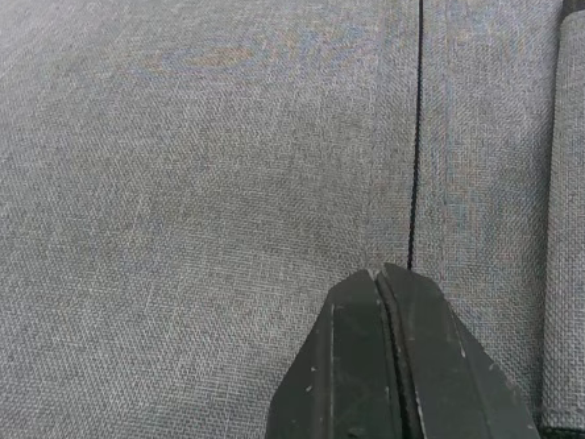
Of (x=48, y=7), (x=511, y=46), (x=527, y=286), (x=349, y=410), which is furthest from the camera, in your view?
(x=48, y=7)

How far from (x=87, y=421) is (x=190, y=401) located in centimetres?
1.7

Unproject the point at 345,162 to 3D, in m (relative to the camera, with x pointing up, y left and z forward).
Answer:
(0.012, -0.011, 0.110)

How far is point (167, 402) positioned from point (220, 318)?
0.02 m

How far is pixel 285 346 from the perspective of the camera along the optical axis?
0.09 meters

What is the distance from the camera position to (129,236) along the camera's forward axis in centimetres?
10.9

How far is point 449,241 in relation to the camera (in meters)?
0.10

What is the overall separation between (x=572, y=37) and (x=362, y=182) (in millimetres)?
67

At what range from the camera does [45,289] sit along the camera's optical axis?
0.343 feet

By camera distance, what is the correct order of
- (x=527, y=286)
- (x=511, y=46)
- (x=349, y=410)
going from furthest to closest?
1. (x=511, y=46)
2. (x=527, y=286)
3. (x=349, y=410)

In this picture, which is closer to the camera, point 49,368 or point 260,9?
point 49,368

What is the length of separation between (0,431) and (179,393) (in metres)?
0.03

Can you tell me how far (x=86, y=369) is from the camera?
93 millimetres

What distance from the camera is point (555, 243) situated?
0.302 feet

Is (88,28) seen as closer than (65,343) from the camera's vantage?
No

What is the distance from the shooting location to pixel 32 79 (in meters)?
0.15

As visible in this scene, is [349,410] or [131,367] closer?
[349,410]

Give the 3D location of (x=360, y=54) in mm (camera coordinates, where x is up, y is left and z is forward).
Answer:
(41, -17, 129)

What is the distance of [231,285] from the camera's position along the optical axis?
3.96 inches

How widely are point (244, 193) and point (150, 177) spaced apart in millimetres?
22

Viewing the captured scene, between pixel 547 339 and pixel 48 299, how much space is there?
0.09 meters

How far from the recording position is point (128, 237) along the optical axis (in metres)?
0.11

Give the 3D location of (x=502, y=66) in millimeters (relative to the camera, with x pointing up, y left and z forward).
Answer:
(36, -50, 120)
